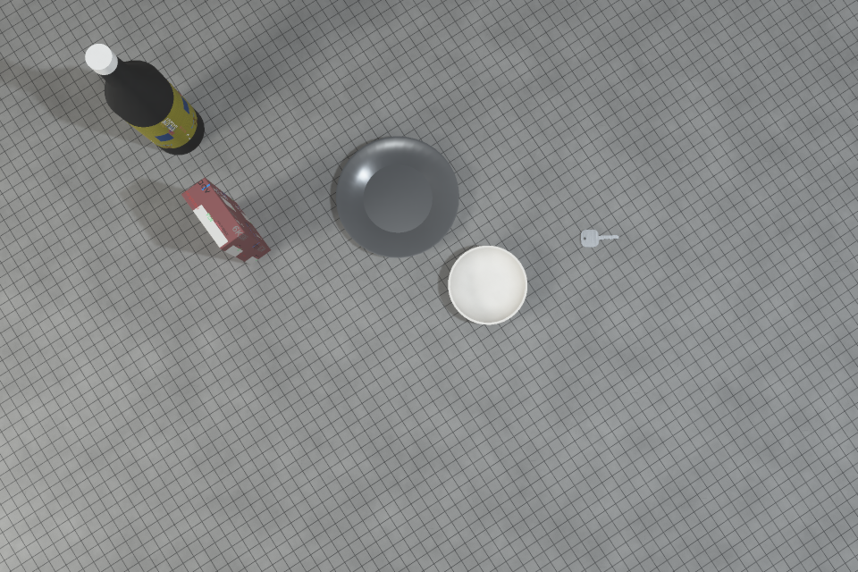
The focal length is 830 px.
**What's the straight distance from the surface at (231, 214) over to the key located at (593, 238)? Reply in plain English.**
0.52 meters or so.

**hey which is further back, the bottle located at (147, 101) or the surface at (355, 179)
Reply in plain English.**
That would be the surface at (355, 179).

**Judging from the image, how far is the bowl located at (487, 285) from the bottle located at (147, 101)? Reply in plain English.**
It's about 0.52 meters.

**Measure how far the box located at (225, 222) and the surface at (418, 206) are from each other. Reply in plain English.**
Close to 0.30 meters.

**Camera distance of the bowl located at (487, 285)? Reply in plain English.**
It's 1.20 meters away.

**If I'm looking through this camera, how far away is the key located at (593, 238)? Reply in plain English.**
Roughly 1.21 meters from the viewpoint.

